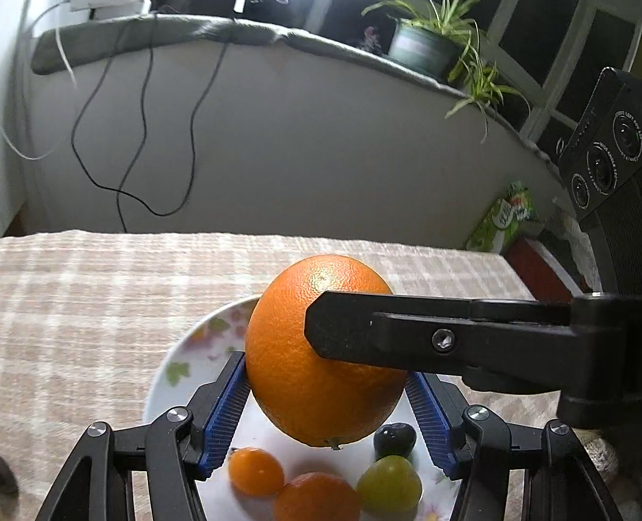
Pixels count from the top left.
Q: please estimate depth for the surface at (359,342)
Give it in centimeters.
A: 7.1 cm
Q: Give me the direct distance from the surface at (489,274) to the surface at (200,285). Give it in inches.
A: 14.0 in
